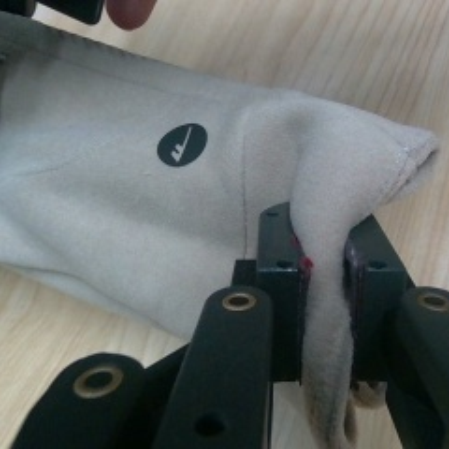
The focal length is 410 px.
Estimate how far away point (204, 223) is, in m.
0.129
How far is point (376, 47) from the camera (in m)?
0.177
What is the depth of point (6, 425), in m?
0.157
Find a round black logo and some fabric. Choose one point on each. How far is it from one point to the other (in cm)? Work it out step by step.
Round black logo: pixel (182, 144), depth ~ 13.6 cm
Fabric: pixel (118, 189), depth ~ 13.6 cm
Gap across the image ~ 2.6 cm
Depth gap = 13.6 - 13.6 = 0.0 cm
Distance = sqrt(gap across the image**2 + depth gap**2) = sqrt(2.6**2 + 0.0**2) = 2.6 cm
